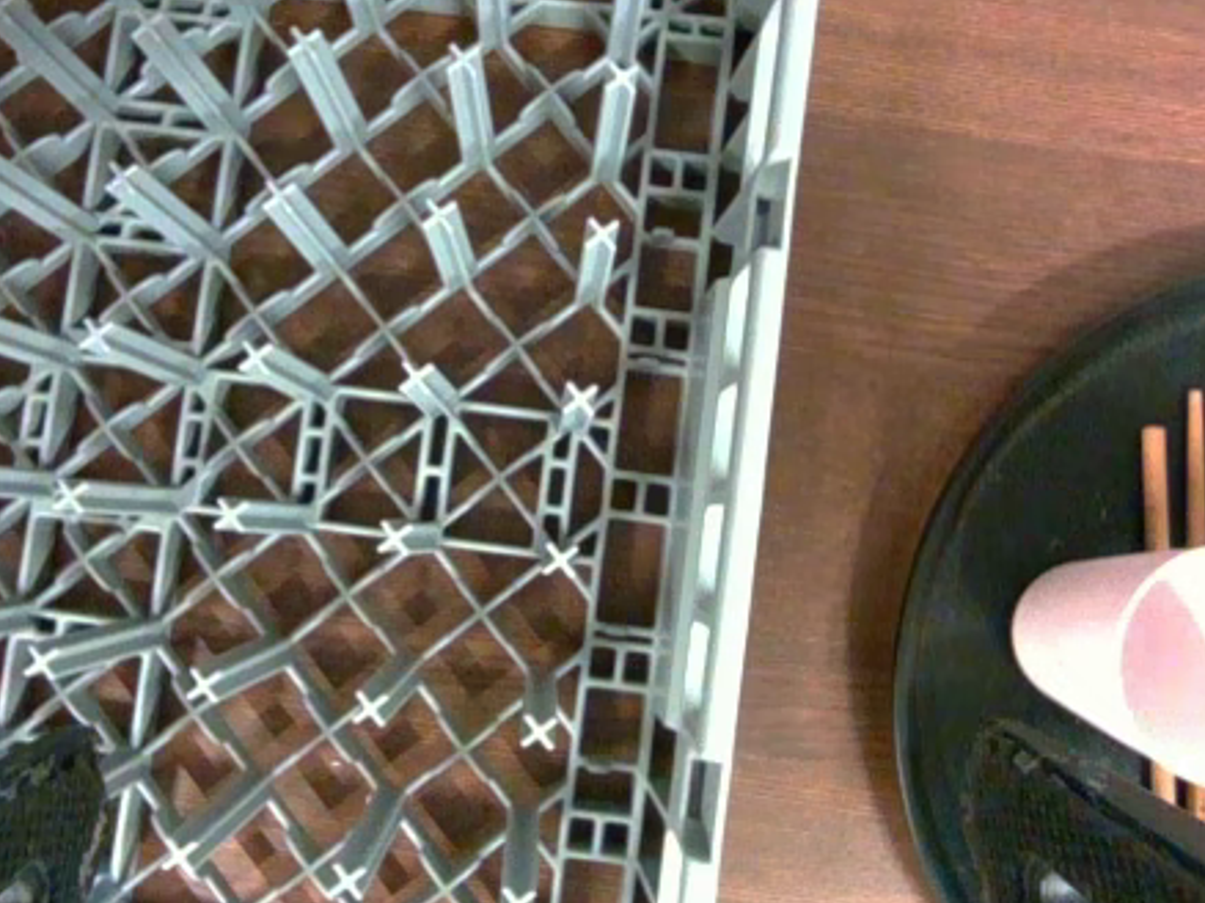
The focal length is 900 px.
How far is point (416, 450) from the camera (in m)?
0.367
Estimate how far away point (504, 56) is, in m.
0.377
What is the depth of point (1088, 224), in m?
0.383
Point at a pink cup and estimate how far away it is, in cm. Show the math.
Position in the image: (1173, 640)
Opposite edges: (1166, 551), (1191, 780)
Size in pixels = √((1191 - 1166)² + (780 - 551)²) = 230 px
True size ≈ 7.3 cm
Depth = focal length · true size / size in pixels = 900 · 7.3 / 230 = 28.6 cm
